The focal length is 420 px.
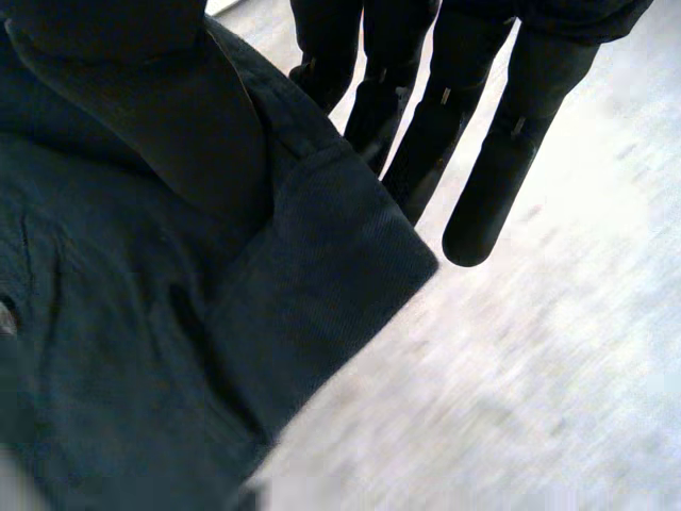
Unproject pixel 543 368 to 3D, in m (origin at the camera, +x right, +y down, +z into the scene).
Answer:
(0.261, 0.148, 0.526)

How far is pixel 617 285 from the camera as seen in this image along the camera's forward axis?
0.565 meters

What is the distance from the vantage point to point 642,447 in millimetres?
486

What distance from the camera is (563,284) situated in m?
0.570

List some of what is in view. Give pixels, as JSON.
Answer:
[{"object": "dark garment", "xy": [160, 350]}]

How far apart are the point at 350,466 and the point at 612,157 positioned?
59.4 cm

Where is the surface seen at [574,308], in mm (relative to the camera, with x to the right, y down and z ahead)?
(317, 75, 556)

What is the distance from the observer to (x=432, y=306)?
0.562 m

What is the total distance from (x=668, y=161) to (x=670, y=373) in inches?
12.77

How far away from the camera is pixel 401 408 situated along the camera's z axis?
20.08 inches

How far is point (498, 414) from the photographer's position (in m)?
0.506

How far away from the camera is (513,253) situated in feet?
1.944

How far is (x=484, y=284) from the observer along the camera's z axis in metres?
0.573

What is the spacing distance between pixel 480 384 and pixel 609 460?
0.163 meters

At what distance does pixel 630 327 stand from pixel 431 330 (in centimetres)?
25.9
